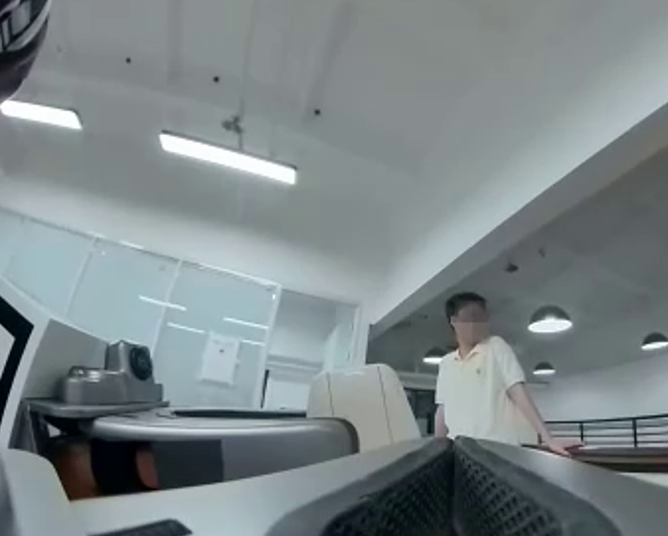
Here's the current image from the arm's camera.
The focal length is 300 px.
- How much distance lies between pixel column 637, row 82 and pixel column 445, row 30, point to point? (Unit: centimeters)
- 190.3 centimeters
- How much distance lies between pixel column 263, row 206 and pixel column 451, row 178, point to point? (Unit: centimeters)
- 277.1 centimeters
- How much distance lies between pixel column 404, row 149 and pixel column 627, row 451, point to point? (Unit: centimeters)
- 354.2 centimeters
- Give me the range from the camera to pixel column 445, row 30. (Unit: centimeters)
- 217.8 centimeters
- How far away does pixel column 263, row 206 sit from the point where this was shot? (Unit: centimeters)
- 448.2 centimeters
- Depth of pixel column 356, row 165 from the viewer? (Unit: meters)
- 3.754 meters
